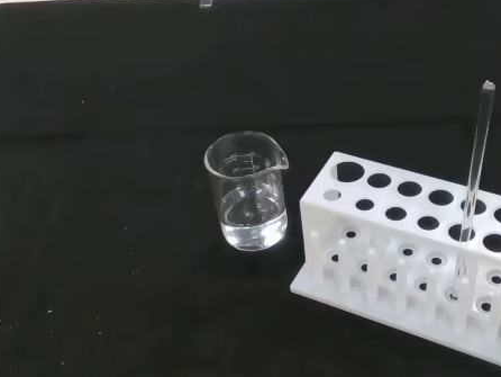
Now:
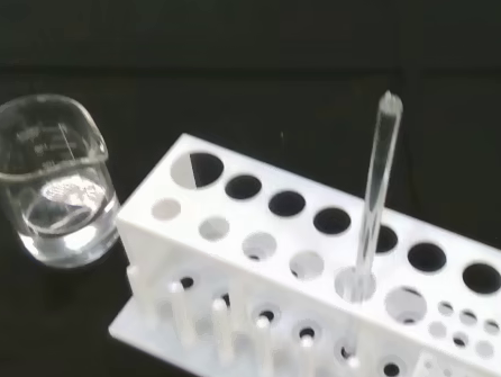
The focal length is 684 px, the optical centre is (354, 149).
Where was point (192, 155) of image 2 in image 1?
[343, 163]
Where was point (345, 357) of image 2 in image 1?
[453, 299]
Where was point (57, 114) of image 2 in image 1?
[250, 144]
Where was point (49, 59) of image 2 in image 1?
[217, 122]
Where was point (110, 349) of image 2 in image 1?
[291, 299]
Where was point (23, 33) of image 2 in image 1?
[195, 107]
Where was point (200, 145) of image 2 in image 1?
[347, 157]
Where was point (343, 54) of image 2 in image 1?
[426, 108]
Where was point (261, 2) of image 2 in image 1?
[361, 77]
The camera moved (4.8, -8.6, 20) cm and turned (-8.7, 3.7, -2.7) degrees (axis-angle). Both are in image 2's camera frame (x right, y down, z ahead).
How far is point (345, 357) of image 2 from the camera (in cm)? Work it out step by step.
In image 1: (453, 299)
Lens distortion: small
With the camera's turn undone = (453, 299) rotated by (8.7, -3.7, 2.7) degrees = (402, 196)
Shift in y = 196 - 357 = -161 px
Pixels from centre = 196 - 149 = 47 px
Depth = (focal length · move down - pixels from centre · move ahead) / shift = (684 · (-8.6) - 47 · 20) / (-161) = (-5882.4 - 940) / (-161) = -6822.4 / (-161) = 42.4 cm
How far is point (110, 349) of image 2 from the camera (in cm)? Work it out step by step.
In image 1: (291, 299)
Lens distortion: small
With the camera's turn undone = (291, 299) rotated by (8.7, -3.7, 2.7) degrees = (243, 190)
Shift in y = 190 - 349 = -159 px
Pixels from centre = 190 - 149 = 41 px
Depth = (focal length · move down - pixels from centre · move ahead) / shift = (684 · (-8.6) - 41 · 20) / (-159) = (-5882.4 - 820) / (-159) = -6702.4 / (-159) = 42.2 cm
